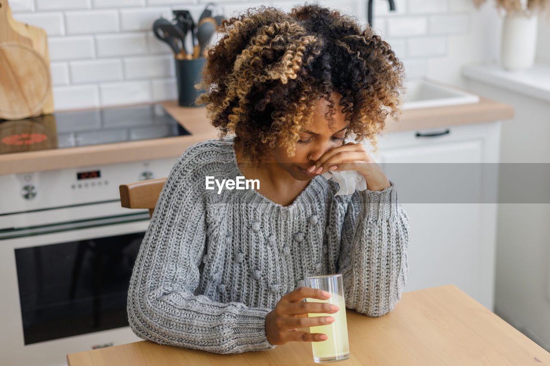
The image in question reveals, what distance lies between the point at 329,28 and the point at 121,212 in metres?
1.11

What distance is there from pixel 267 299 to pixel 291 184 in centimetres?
24

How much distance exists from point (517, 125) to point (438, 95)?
0.34 meters

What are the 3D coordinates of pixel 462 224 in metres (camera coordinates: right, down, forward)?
(0.74, 0.16, 2.30)

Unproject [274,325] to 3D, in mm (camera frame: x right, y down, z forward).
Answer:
(0, 229, 934)

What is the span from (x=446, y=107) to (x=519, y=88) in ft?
1.27

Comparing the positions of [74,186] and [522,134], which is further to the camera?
[522,134]

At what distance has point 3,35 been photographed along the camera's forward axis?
203 centimetres

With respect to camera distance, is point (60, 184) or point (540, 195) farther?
point (540, 195)

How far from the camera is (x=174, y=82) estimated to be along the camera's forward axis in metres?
2.42

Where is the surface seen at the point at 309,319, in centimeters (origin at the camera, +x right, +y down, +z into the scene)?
(5, 21, 89)

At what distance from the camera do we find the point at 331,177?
3.75 feet

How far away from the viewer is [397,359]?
0.95m

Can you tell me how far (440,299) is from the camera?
1131 millimetres

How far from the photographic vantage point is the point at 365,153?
108 cm

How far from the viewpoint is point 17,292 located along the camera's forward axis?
1.85 metres

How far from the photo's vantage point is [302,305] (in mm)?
891

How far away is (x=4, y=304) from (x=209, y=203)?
106cm

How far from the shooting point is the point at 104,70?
2307mm

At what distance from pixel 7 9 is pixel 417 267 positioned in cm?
178

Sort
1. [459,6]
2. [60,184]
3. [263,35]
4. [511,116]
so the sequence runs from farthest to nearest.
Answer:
[459,6] → [511,116] → [60,184] → [263,35]

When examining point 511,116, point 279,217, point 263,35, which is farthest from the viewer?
point 511,116

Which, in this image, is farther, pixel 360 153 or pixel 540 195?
pixel 540 195
